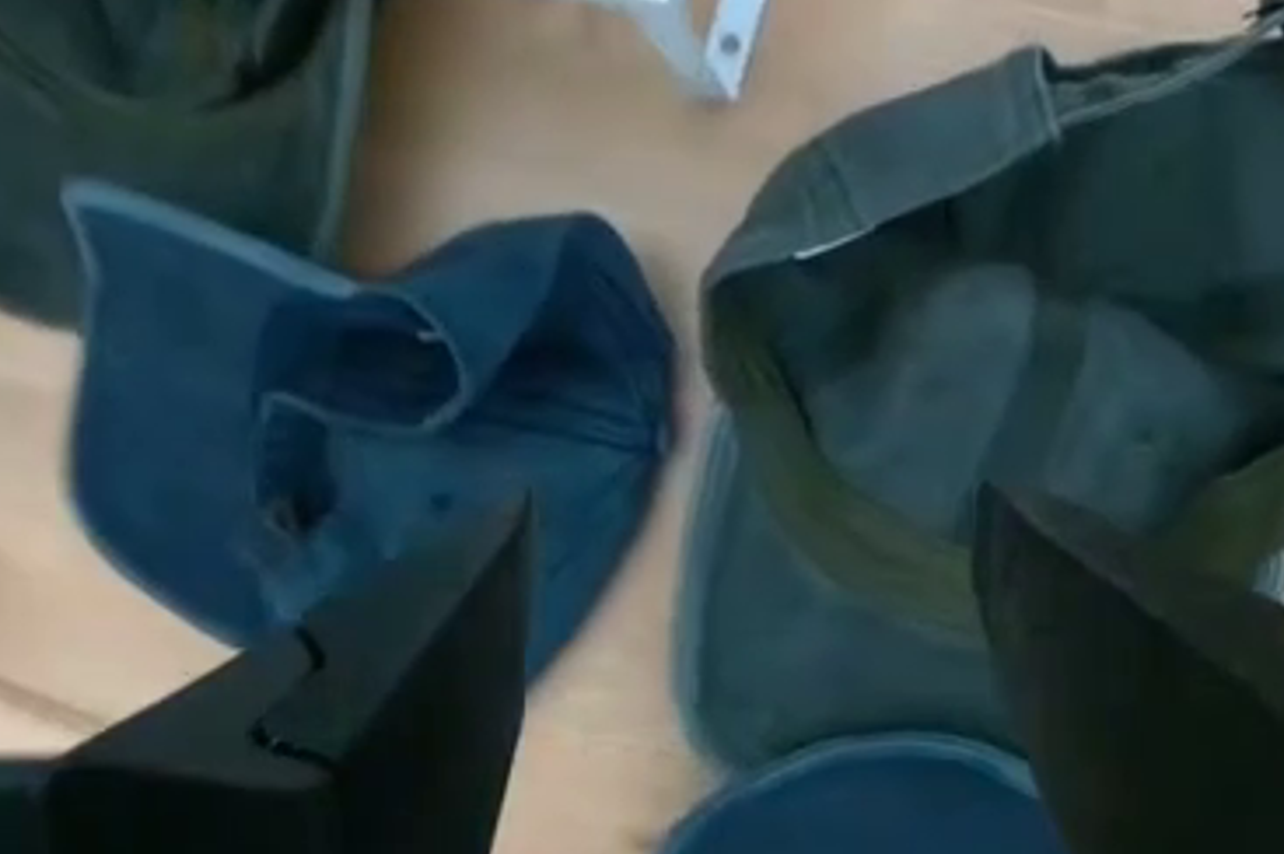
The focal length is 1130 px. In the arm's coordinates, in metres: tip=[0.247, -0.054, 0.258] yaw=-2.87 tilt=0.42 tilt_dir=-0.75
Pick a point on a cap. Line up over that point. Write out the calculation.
Cap: at (1061, 295)
Going straight down, the gripper lands at: (855, 390)
Offset right in the picture ≈ 0.060 m
Offset up in the picture ≈ 0.029 m
Picture right, in the arm's axes = (cos(yaw), sin(yaw)) = (cos(-2.87), sin(-2.87)) = (-0.963, -0.268)
Picture up, in the arm's axes = (-sin(yaw), cos(yaw)) = (0.268, -0.963)
Move = offset right × picture right + offset up × picture up = 0.060 × (-0.963, -0.268) + 0.029 × (0.268, -0.963) = (-0.050, -0.044) m
Target = tip + move = (0.247, -0.054) + (-0.050, -0.044) = (0.197, -0.098) m
Length of the move = √((-0.050)² + (-0.044)²) = 0.067 m
Lined up already (within 0.02 m)? 0.067 ≥ 0.02, so no
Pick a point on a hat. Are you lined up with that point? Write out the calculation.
Hat: at (323, 414)
Going straight down, the gripper lands at: (855, 390)
Offset right in the picture ≈ -0.181 m
Offset up in the picture ≈ -0.011 m
Picture right, in the arm's axes = (cos(yaw), sin(yaw)) = (cos(-2.87), sin(-2.87)) = (-0.963, -0.268)
Picture up, in the arm's axes = (-sin(yaw), cos(yaw)) = (0.268, -0.963)
Move = offset right × picture right + offset up × picture up = -0.181 × (-0.963, -0.268) + (-0.011) × (0.268, -0.963) = (0.171, 0.059) m
Target = tip + move = (0.247, -0.054) + (0.171, 0.059) = (0.418, 0.005) m
Length of the move = √(0.171² + 0.059²) = 0.181 m
Lined up (within 0.02 m)? 0.181 ≥ 0.02, so no
